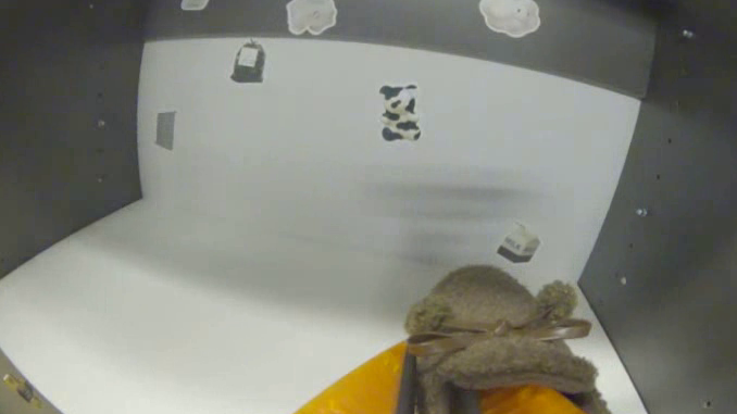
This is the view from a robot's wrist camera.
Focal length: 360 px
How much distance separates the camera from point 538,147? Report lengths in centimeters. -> 25.5 cm
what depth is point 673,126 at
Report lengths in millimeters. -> 170 mm
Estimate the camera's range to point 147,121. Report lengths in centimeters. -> 32.0 cm
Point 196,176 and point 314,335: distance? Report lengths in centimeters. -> 22.5 cm
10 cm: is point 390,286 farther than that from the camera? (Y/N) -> Y
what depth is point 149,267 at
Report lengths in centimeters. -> 25.2 cm
